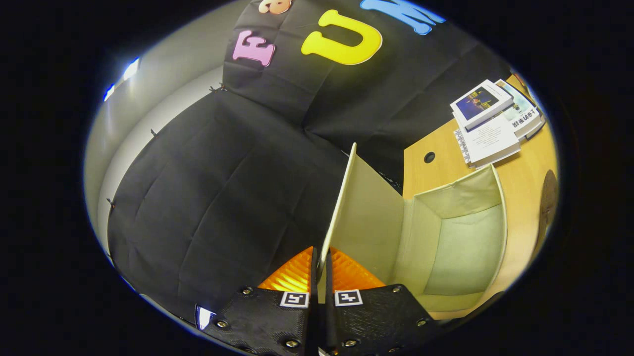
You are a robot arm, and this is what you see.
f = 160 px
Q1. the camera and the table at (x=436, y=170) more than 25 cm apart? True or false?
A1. True

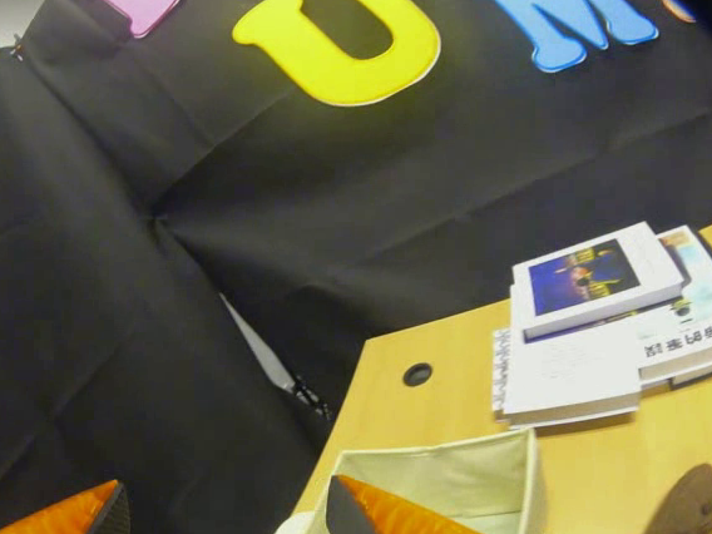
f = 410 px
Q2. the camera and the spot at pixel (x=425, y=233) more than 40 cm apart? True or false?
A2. True

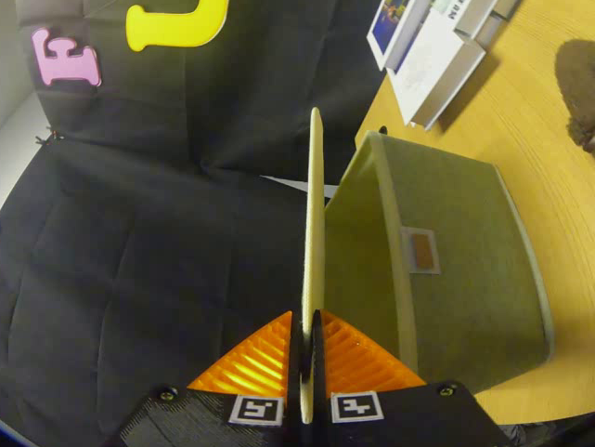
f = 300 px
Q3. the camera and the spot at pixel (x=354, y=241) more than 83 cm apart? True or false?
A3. False

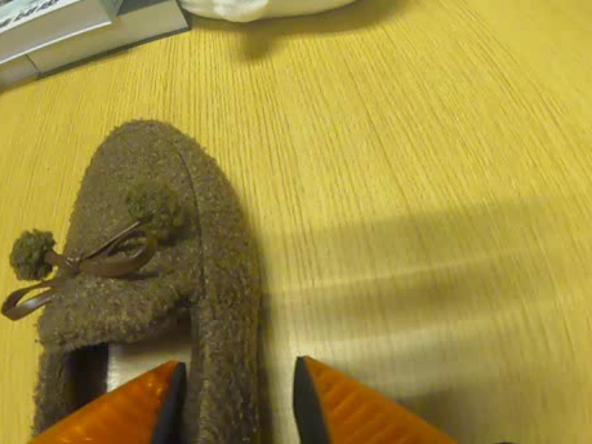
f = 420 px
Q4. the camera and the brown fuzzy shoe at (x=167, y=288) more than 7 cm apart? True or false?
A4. True

